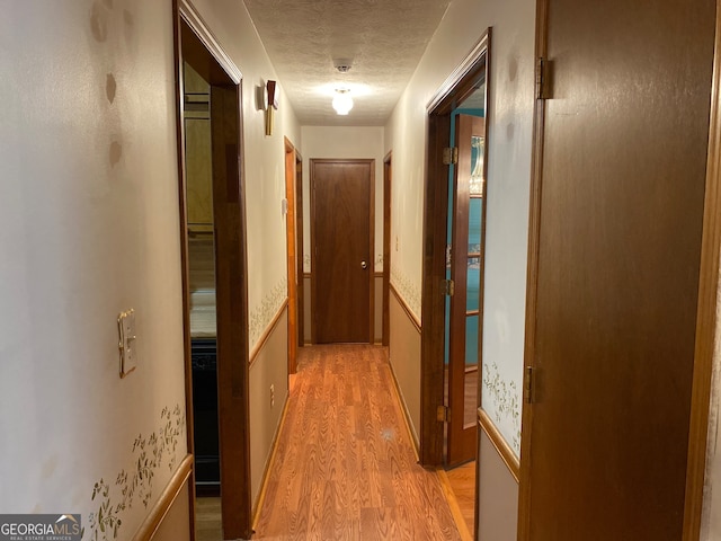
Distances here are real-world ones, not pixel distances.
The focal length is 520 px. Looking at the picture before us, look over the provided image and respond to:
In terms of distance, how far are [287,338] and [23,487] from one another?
3505mm

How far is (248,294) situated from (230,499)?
908 mm

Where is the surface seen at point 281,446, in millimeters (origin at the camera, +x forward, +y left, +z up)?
(3281, 498, -1105)

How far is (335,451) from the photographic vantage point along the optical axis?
10.6 ft

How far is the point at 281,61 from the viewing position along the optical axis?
310 centimetres

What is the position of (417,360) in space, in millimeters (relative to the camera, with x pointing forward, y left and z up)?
(3189, -346, -545)

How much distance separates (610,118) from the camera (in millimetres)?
967

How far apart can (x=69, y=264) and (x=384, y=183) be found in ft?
15.5

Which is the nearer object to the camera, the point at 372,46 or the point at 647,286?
the point at 647,286

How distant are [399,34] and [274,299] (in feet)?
5.48

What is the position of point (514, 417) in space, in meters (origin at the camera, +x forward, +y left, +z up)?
(1.52, -0.45, -0.43)

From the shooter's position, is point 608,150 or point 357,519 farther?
point 357,519

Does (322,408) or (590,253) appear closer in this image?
(590,253)

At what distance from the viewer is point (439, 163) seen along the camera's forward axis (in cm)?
281

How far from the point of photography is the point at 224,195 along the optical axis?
7.06ft

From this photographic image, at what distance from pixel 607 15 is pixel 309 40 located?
200 cm

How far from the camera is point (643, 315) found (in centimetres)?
86

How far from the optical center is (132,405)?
1072mm

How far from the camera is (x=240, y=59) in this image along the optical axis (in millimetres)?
2219

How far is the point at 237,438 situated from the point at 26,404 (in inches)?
65.9

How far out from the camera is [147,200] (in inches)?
45.4

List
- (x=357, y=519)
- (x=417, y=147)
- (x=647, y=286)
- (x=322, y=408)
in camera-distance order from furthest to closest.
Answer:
(x=322, y=408), (x=417, y=147), (x=357, y=519), (x=647, y=286)

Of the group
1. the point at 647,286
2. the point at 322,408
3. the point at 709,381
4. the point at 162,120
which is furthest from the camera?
the point at 322,408
